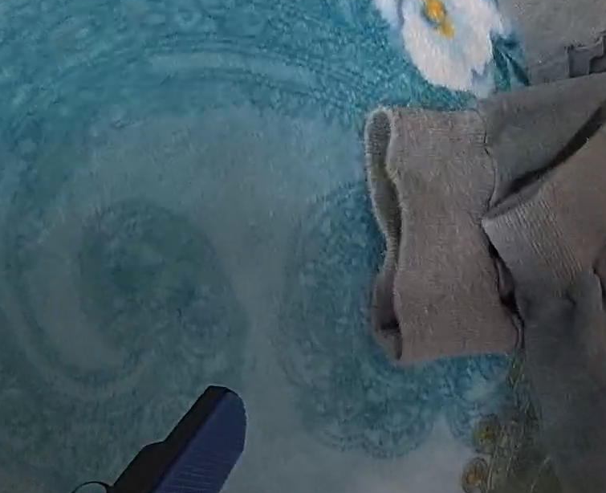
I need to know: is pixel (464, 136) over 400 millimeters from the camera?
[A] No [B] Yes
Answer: A
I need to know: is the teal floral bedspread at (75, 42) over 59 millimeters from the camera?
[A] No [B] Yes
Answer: B
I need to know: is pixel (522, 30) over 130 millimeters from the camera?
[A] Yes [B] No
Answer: A
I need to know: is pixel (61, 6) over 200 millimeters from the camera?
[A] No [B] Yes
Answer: A
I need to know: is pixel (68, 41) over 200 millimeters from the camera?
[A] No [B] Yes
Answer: A
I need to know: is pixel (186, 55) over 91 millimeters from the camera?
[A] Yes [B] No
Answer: A
